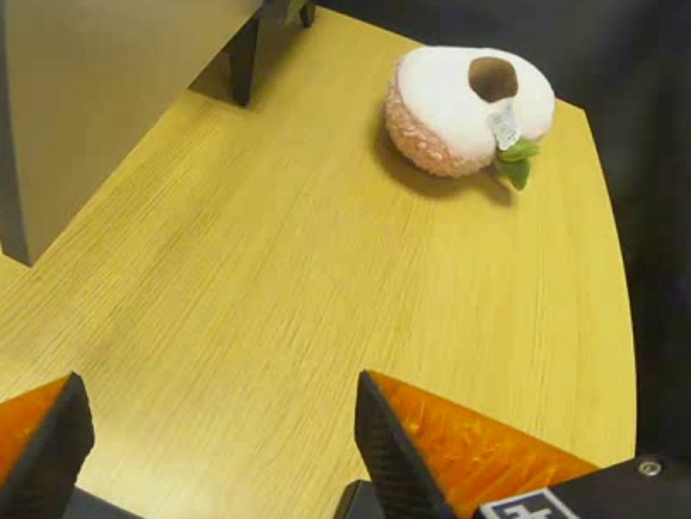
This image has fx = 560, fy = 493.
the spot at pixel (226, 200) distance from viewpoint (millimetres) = 413
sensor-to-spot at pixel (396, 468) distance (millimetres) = 119
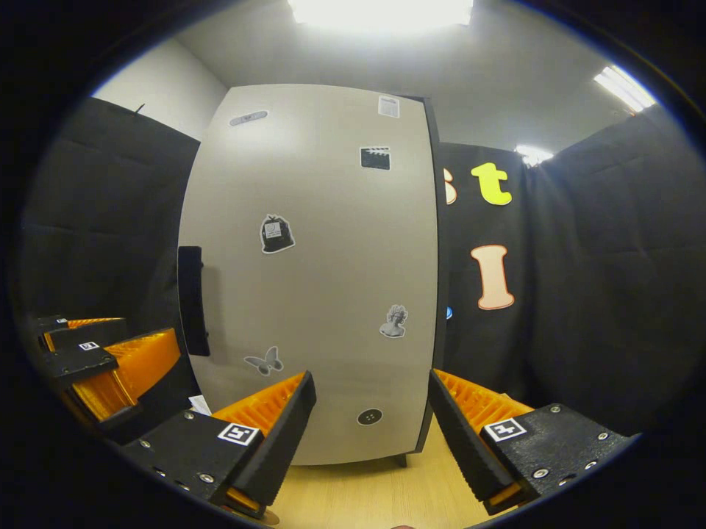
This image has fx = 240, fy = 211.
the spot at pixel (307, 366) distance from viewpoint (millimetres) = 206
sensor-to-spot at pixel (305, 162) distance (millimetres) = 228
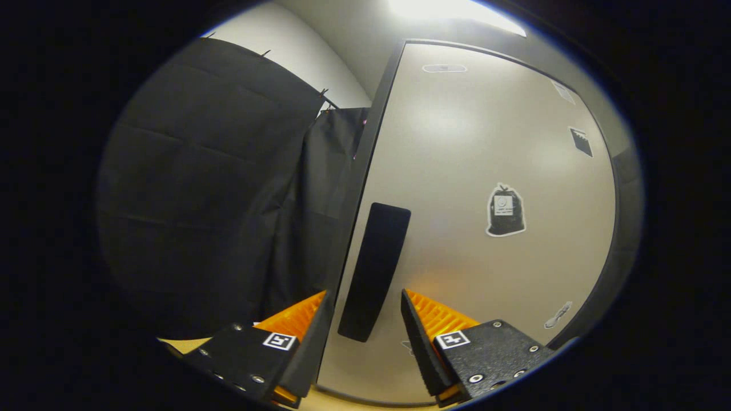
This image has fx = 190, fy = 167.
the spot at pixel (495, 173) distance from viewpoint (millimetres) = 134
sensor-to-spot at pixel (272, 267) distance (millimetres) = 792
